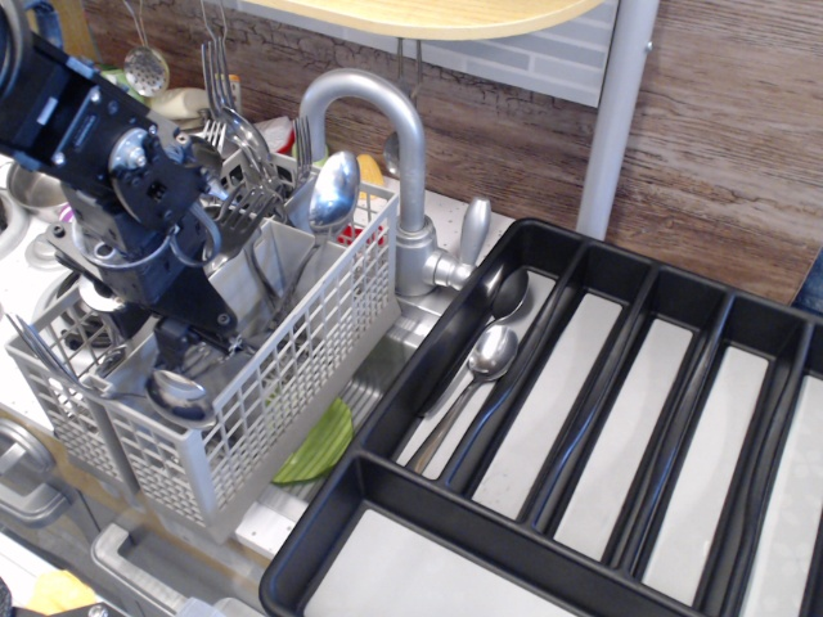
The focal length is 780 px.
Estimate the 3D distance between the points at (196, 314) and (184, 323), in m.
0.014
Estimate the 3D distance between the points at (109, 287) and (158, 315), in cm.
3.0
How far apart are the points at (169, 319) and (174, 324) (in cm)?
0.4
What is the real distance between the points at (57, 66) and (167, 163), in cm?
6.5
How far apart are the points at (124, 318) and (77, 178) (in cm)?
16.8
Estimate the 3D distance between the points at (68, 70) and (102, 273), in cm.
13.8
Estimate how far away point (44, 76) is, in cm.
22.3
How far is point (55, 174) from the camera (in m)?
0.243
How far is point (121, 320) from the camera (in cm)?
40.7
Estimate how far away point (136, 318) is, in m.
0.424
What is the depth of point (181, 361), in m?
0.403
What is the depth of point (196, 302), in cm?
36.5
